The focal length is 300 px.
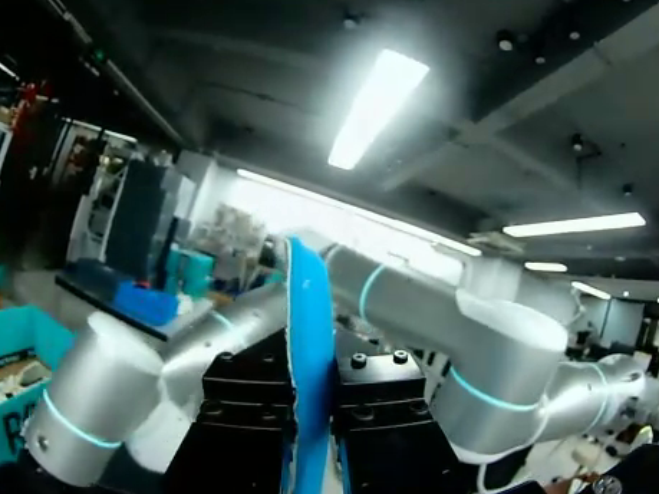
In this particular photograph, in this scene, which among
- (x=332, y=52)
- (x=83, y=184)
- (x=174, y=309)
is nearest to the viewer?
(x=174, y=309)

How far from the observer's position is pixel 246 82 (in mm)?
3178

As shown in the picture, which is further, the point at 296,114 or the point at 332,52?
the point at 296,114

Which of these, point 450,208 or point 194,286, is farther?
point 450,208

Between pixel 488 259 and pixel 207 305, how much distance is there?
511.7 cm

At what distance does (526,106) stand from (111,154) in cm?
512.4

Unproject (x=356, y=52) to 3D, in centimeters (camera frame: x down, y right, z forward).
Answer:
(-169.1, 26.2, 226.2)

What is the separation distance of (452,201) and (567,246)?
2423mm

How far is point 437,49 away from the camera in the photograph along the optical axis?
1.931m

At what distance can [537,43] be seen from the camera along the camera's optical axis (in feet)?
4.586

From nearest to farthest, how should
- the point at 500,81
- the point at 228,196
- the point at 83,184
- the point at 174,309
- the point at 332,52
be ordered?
the point at 174,309 → the point at 500,81 → the point at 332,52 → the point at 83,184 → the point at 228,196

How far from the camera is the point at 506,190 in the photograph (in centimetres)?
365.5

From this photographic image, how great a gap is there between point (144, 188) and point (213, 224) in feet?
9.902

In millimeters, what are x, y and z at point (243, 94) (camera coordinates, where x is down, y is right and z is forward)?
(-1964, -1104, 3456)

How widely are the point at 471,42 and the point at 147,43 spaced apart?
339.9 cm

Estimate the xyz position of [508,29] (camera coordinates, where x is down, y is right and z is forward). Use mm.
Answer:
(-1457, 1287, 1422)

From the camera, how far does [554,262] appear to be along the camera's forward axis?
5.073 metres

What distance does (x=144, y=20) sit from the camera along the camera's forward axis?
2198 millimetres

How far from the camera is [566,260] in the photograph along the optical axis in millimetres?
4806

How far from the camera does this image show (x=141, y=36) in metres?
2.307

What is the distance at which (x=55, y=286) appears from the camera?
1.203 meters

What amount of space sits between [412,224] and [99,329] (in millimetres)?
5036

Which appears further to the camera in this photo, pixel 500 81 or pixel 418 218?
pixel 418 218
